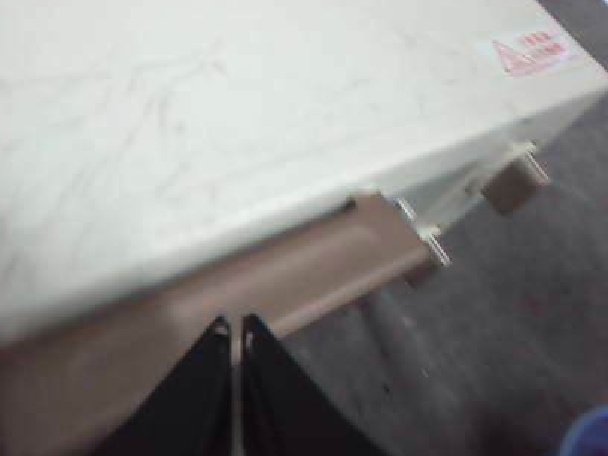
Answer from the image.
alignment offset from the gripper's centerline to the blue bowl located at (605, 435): 21.4 cm to the right / 20.9 cm down
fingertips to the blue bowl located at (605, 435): 36.1 cm
